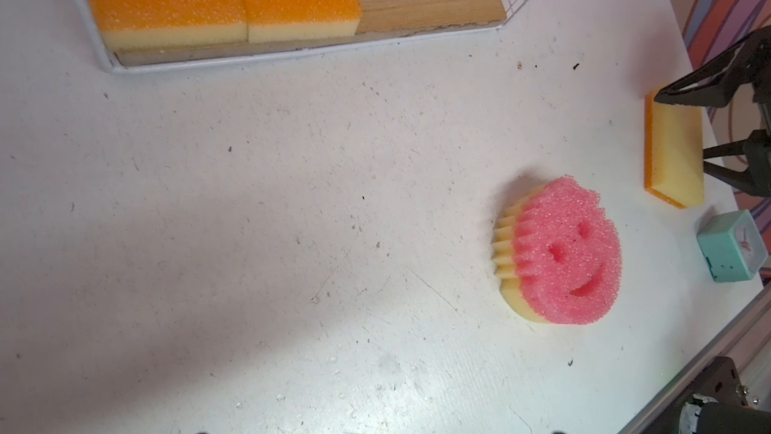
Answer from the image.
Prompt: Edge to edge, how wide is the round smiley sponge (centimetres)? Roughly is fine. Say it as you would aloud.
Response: ten centimetres

